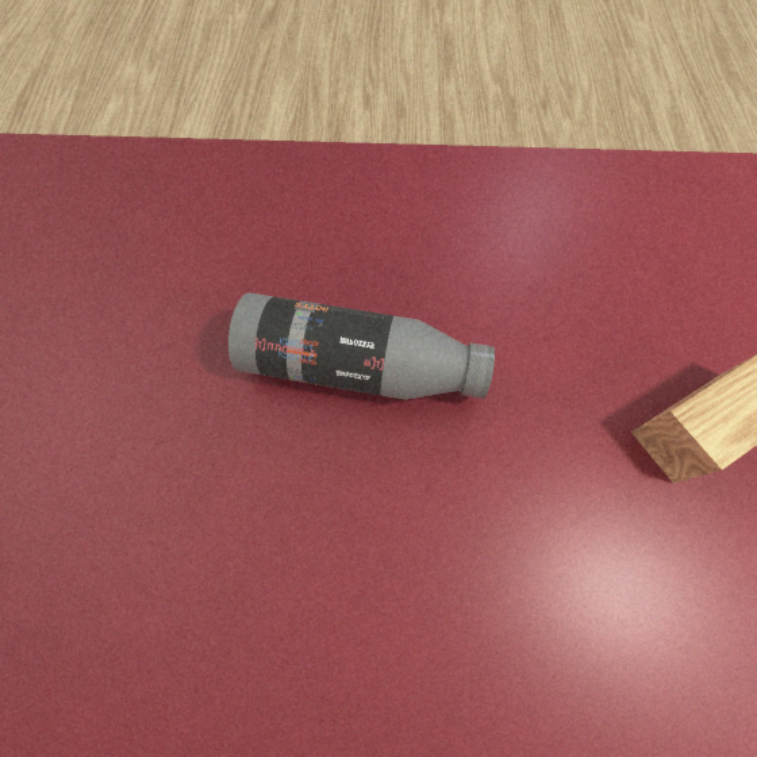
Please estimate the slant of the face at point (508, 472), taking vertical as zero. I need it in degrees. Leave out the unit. 90
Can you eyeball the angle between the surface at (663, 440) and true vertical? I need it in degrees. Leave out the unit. 0
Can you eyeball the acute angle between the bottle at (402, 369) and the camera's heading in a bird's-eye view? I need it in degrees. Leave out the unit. 80
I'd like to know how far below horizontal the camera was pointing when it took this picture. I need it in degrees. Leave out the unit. 67
